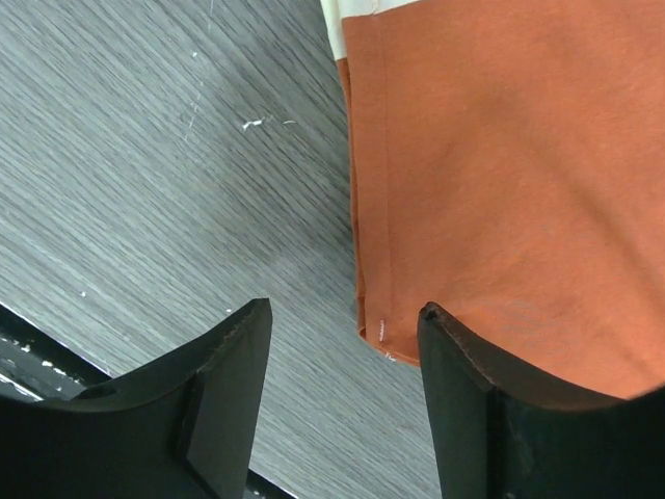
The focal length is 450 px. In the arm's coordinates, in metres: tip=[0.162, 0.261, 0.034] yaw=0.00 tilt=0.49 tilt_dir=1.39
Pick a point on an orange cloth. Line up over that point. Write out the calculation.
Orange cloth: at (574, 125)
Spot straight below the gripper: (335, 276)
Error right in the picture: about 0.081 m
Error up in the picture: about 0.057 m
Picture right, in the arm's axes = (cos(yaw), sin(yaw)) = (cos(0.00), sin(0.00)) = (1.000, 0.000)
Picture up, in the arm's axes = (-sin(yaw), cos(yaw)) = (0.000, 1.000)
Move = error right * picture right + error up * picture up = 0.081 * (1.000, 0.000) + 0.057 * (0.000, 1.000) = (0.081, 0.057) m
Target = tip + move = (0.162, 0.261) + (0.081, 0.057) = (0.243, 0.318) m
Distance to move = sqrt(0.081^2 + 0.057^2) = 0.099 m
Lined up before moving (within 0.02 m)? 0.099 >= 0.02, so no
